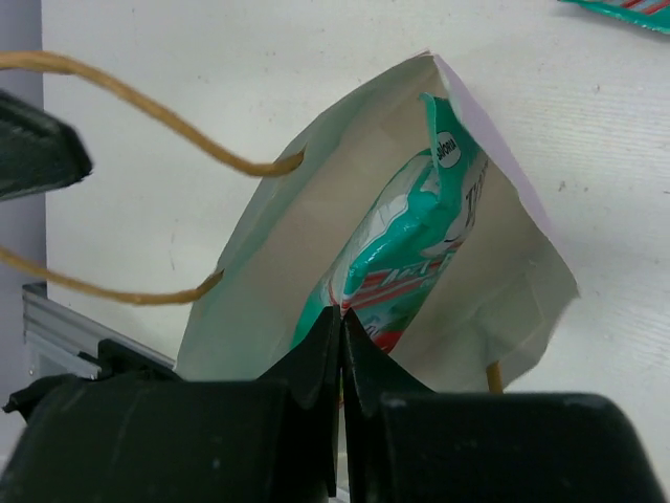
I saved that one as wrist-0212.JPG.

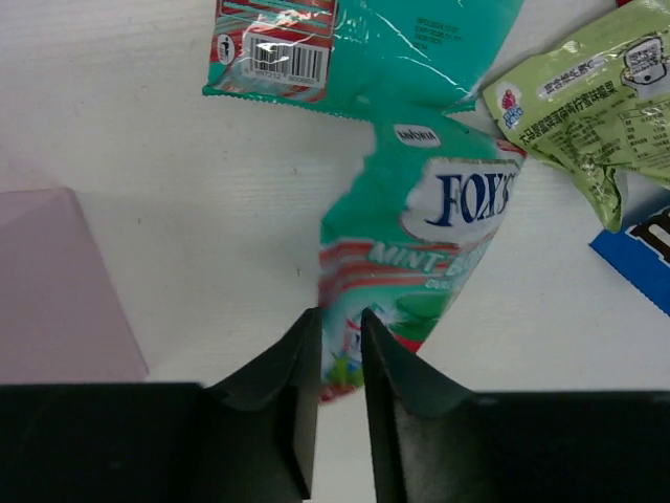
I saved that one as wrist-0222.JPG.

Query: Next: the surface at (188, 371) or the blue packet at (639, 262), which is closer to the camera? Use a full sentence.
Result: In the comparison between the surface at (188, 371) and the blue packet at (639, 262), the closer to the camera is the blue packet at (639, 262).
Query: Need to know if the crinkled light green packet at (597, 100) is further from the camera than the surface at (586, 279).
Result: no
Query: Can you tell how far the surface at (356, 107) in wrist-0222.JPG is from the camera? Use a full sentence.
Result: The camera is separated from the surface at (356, 107) in wrist-0222.JPG by 19.0 cm.
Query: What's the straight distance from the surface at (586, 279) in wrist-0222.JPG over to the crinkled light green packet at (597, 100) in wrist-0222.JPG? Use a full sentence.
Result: Measured point to point, the surface at (586, 279) in wrist-0222.JPG and the crinkled light green packet at (597, 100) in wrist-0222.JPG are 11.2 cm apart.
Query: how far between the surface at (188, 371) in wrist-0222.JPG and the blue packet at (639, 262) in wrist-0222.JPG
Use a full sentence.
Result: The surface at (188, 371) in wrist-0222.JPG and the blue packet at (639, 262) in wrist-0222.JPG sit about 30.4 cm from each other.
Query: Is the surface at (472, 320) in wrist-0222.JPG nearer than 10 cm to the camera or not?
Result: no
